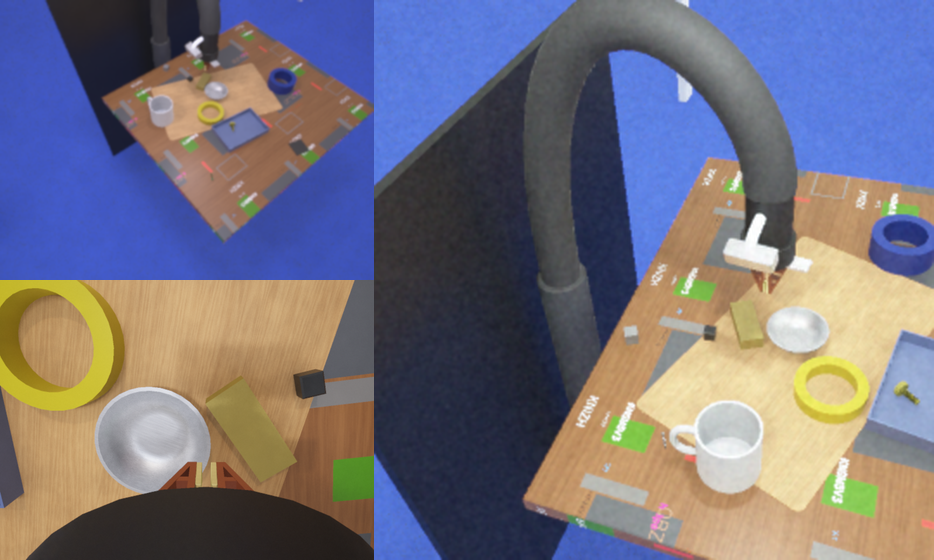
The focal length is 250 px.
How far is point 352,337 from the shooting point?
0.194 metres

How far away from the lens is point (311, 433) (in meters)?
0.221

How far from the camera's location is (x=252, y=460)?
21.0cm

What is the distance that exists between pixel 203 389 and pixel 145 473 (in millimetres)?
95

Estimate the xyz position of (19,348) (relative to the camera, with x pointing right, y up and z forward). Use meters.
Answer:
(-0.143, 0.062, 0.226)

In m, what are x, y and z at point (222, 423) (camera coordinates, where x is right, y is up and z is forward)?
(0.030, -0.003, 0.204)

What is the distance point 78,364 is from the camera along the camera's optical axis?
0.737ft

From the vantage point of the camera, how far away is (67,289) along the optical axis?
7.27 inches

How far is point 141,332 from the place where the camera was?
0.691 ft

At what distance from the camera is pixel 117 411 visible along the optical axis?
8.45 inches

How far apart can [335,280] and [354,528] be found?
0.239m

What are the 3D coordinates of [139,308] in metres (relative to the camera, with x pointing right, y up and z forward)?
(-0.039, 0.091, 0.205)

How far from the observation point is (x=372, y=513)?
238mm

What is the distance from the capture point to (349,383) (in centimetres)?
20.5

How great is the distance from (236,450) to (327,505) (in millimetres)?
112

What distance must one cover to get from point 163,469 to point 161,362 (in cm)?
9.9
